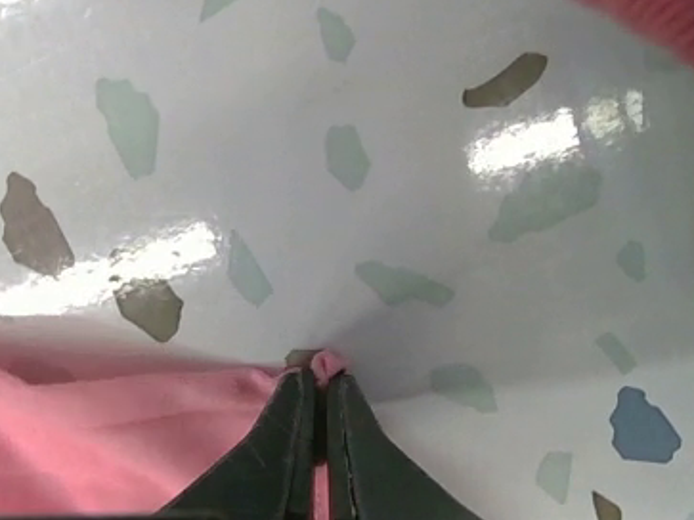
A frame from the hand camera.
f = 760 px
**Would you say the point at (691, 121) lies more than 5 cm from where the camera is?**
Yes.

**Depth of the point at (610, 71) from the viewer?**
12.3 cm.

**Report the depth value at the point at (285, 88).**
12.5 cm.

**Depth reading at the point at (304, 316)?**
14.4 cm.

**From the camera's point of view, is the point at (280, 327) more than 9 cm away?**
Yes.

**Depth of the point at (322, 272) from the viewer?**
13.9 cm.

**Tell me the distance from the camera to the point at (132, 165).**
13.1 cm.

